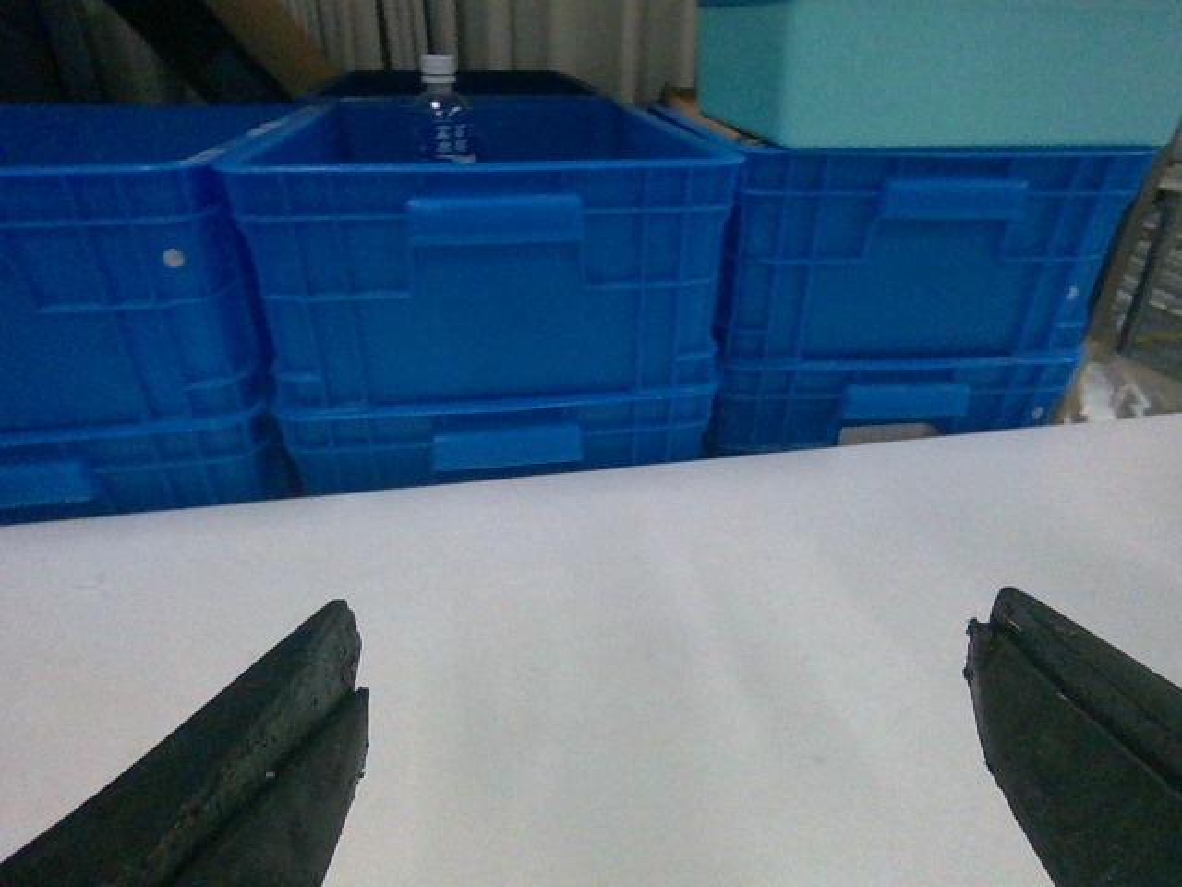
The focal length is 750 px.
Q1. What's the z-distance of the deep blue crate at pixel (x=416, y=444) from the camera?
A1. 20.5 inches

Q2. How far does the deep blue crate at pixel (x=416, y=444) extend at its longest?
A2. 11.6 inches

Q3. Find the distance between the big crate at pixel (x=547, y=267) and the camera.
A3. 18.7 inches

